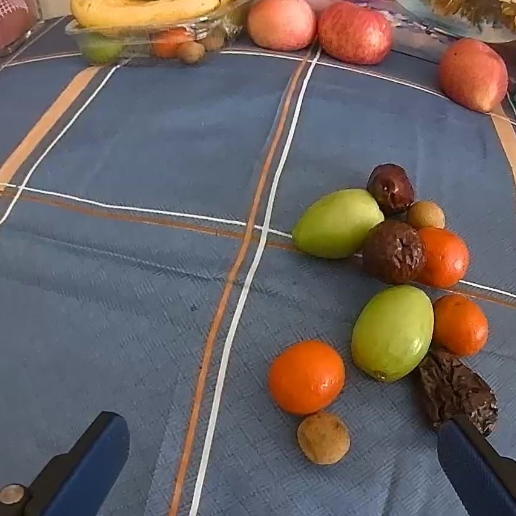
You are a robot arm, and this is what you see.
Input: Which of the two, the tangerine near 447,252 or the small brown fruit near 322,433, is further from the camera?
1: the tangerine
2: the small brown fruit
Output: 1
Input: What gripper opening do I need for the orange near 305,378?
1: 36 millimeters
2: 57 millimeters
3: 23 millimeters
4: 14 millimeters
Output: 1
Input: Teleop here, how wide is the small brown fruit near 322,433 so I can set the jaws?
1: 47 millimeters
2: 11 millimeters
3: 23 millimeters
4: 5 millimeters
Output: 3
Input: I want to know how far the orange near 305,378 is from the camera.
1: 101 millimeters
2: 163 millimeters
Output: 2
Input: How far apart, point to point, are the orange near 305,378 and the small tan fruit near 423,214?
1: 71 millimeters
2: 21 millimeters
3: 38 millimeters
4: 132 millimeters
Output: 4
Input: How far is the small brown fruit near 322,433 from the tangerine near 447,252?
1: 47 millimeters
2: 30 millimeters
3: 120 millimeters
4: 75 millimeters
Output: 3
